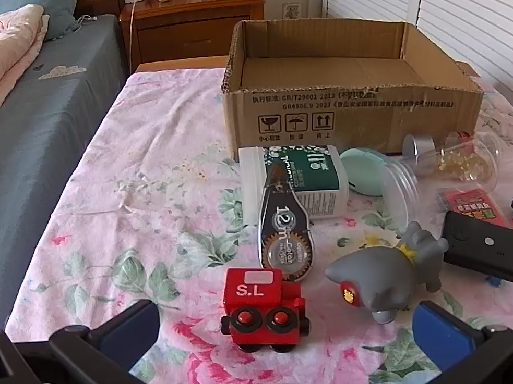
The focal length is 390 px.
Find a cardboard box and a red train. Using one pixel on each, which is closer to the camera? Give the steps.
Cardboard box: at (359, 98), depth ≈ 33.3 cm
Red train: at (263, 307), depth ≈ 22.6 cm
Comparison: 22.6 < 33.3
Closer to the camera: red train
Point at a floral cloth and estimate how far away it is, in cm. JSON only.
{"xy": [147, 215], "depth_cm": 32.3}
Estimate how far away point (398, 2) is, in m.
0.94
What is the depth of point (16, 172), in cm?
51.1
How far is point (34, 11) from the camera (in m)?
0.85
